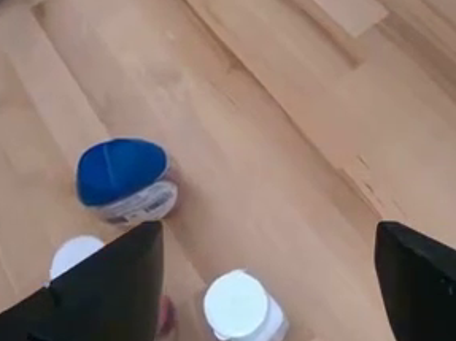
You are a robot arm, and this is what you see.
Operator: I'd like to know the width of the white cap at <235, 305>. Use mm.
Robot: 38
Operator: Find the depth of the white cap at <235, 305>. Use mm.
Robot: 314
